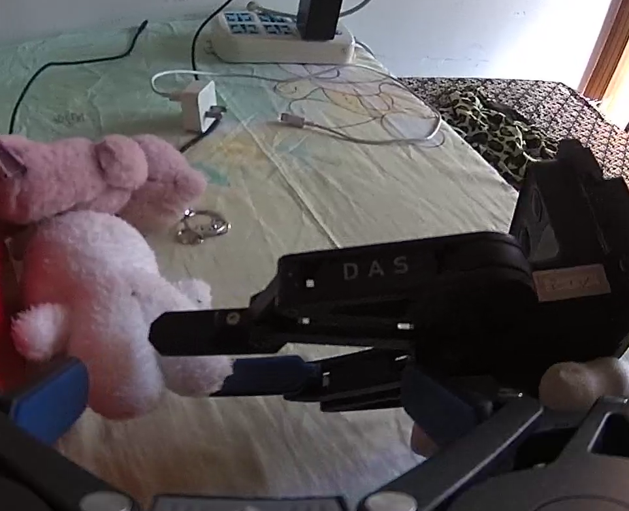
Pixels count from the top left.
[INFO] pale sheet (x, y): column 366, row 202
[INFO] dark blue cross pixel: No dark blue cross in this image.
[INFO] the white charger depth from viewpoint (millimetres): 382
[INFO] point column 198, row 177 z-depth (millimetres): 291
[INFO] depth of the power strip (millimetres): 503
